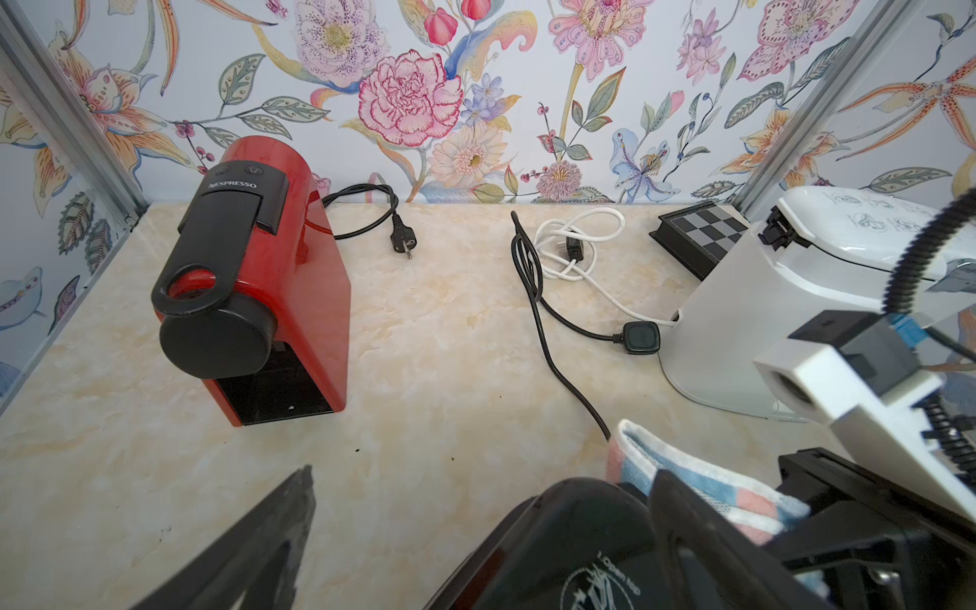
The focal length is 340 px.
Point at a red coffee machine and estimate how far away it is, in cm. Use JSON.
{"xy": [252, 284], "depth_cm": 22.5}
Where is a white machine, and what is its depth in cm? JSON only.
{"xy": [811, 261], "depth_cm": 29.3}
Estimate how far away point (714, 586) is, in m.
0.080
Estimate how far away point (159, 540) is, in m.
0.281
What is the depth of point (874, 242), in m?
0.274
